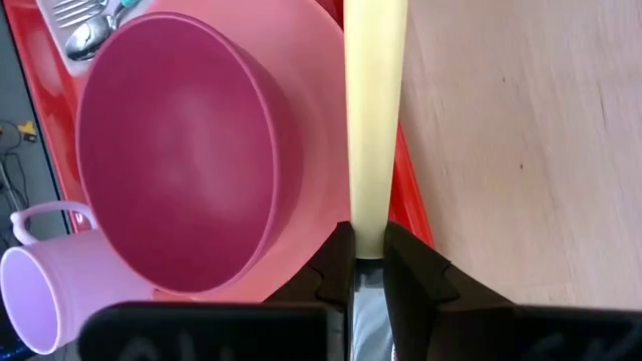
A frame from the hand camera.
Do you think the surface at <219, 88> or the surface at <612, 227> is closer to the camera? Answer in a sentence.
The surface at <612, 227> is closer.
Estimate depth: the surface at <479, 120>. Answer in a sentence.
It's roughly 17.8 centimeters from the lens.
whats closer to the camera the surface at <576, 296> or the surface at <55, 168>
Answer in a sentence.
That's the surface at <576, 296>.
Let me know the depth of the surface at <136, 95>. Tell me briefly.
Approximately 20.6 centimeters.
